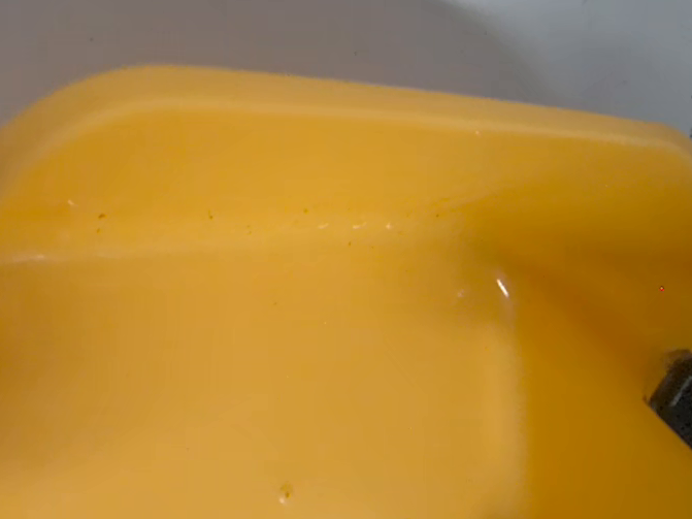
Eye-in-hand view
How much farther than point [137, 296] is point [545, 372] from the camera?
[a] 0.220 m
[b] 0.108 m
b
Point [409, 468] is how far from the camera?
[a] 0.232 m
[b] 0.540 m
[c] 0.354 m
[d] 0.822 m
a
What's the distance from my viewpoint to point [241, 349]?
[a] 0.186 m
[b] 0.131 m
a
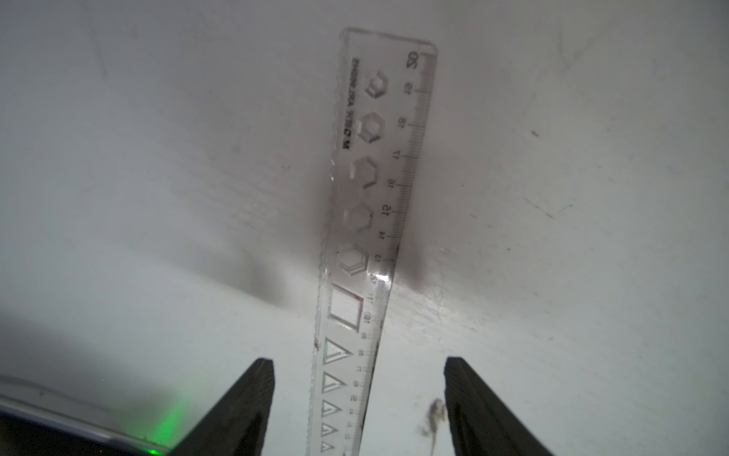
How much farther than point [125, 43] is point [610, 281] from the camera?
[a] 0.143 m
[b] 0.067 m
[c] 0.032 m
c
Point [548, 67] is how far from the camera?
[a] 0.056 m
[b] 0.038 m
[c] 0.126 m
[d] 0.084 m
d
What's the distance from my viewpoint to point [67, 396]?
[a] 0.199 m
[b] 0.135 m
b
